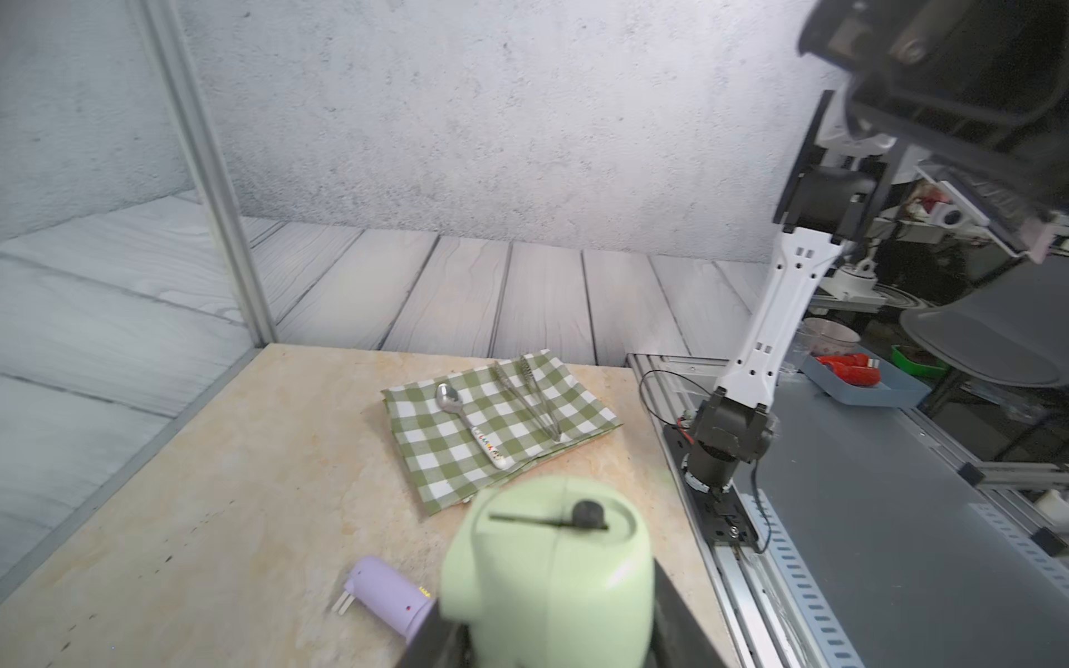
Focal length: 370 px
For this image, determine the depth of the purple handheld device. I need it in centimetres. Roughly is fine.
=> 34 centimetres
